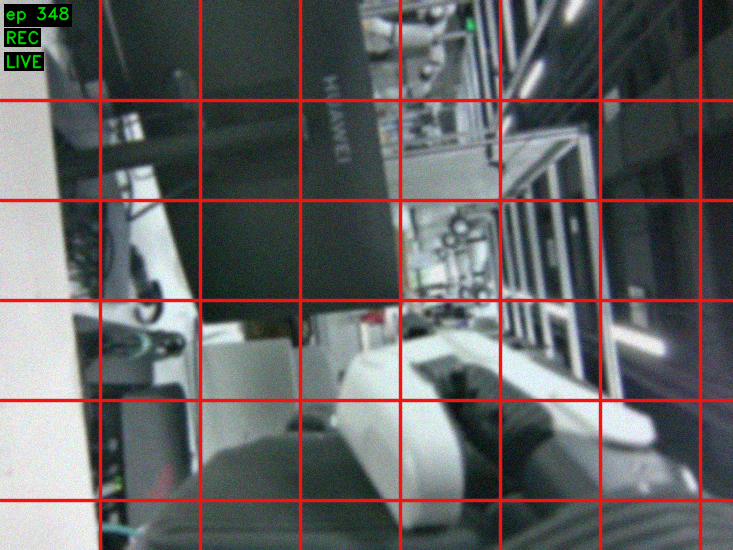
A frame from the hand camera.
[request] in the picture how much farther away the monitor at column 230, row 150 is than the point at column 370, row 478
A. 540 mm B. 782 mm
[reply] A.
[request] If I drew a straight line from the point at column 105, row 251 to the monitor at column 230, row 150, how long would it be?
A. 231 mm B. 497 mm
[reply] A.
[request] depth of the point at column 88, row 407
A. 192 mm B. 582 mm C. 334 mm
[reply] B.
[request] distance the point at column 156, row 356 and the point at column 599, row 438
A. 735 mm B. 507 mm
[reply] A.
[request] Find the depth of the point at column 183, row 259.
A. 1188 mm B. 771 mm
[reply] B.
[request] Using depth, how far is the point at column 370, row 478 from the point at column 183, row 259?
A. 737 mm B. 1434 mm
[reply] A.
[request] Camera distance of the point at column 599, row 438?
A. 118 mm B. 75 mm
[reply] B.
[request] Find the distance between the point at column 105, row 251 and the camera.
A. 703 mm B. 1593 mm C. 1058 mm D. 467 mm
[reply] A.
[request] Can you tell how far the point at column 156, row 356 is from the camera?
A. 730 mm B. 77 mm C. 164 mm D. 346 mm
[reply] A.
